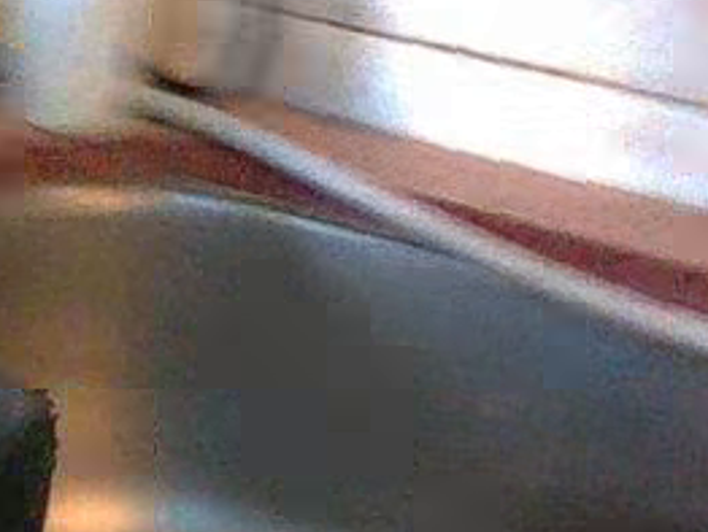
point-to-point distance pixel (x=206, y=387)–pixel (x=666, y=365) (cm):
15
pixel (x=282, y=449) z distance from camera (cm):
37
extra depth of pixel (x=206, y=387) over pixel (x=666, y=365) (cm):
5
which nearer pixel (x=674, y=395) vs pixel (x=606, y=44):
pixel (x=674, y=395)
